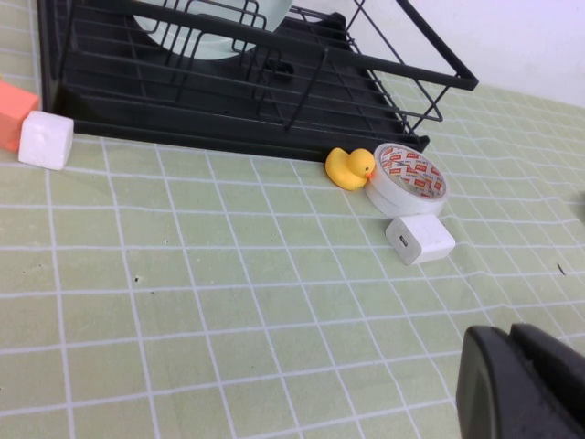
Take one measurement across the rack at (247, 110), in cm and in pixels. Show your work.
True size: about 43.9 cm
Edges: (43, 80), (476, 80)
Size in pixels = 476 - 43 = 433 px
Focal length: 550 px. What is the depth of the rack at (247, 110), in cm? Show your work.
Depth = focal length * true size / size in pixels = 550 * 43.9 / 433 = 55.8 cm
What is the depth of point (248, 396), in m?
0.381
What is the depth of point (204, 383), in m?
0.375
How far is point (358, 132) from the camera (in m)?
0.643
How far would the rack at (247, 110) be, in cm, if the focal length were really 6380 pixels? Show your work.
Depth = focal length * true size / size in pixels = 6380 * 43.9 / 433 = 646.8 cm
